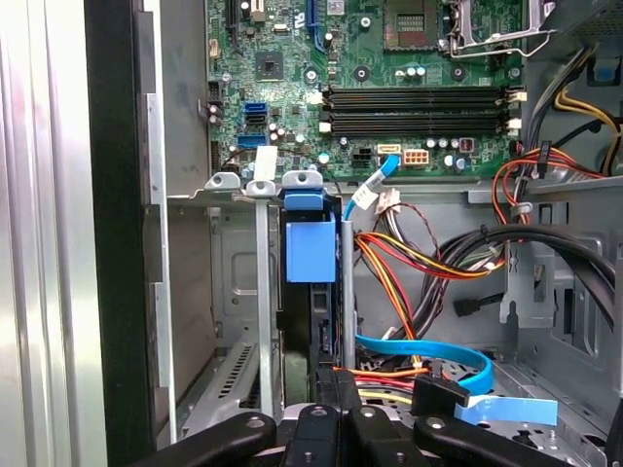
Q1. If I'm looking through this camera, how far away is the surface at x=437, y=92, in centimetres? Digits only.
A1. 29.4

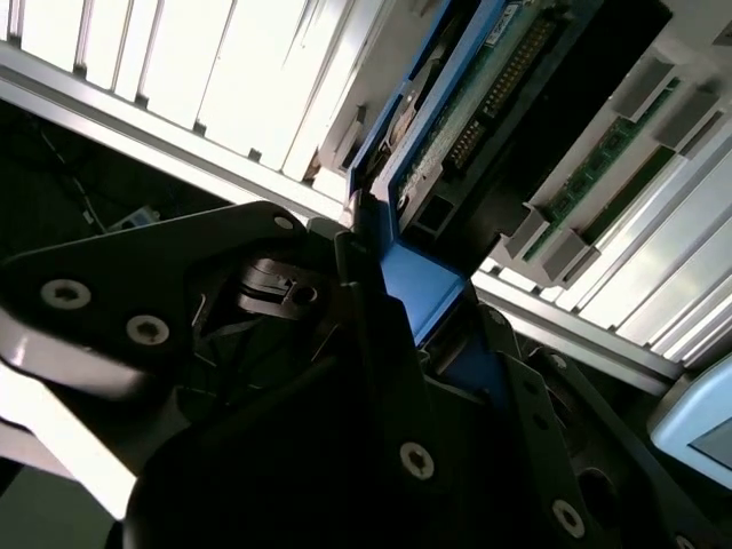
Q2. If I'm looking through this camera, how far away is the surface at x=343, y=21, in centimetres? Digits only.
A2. 27.0

